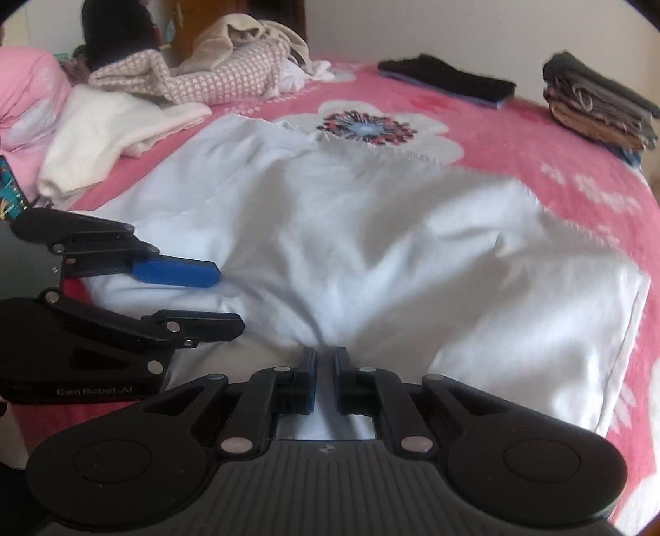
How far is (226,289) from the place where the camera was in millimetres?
173

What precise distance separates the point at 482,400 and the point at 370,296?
9.1 centimetres

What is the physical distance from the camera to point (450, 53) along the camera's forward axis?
110.9 cm

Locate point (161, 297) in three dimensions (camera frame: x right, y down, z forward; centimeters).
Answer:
(-10.1, 0.8, 16.5)

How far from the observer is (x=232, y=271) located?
0.179 meters

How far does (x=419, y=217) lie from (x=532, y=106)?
63.0cm

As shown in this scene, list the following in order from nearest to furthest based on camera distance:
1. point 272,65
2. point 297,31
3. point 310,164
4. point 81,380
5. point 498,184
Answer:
1. point 81,380
2. point 498,184
3. point 310,164
4. point 272,65
5. point 297,31

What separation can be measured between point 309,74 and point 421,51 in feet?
3.661

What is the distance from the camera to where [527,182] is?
25.7 cm

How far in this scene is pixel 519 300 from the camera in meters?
0.142

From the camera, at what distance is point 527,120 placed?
16.88 inches

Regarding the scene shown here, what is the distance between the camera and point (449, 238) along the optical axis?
0.568ft

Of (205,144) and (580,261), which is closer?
(580,261)

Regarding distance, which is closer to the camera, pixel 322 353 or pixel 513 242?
pixel 322 353

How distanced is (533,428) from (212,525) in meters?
0.070

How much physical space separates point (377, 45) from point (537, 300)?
1774 mm

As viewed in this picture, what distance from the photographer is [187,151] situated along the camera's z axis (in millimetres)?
279

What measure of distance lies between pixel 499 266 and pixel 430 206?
0.211 feet

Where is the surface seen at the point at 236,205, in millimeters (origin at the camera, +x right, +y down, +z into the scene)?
(-71, -61, 223)

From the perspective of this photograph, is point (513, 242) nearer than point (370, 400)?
No

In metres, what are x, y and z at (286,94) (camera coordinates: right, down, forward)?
(-0.077, -0.342, 0.476)

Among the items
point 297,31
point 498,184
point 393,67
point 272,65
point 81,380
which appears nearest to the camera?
point 81,380

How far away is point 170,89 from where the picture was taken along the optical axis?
35.1 cm
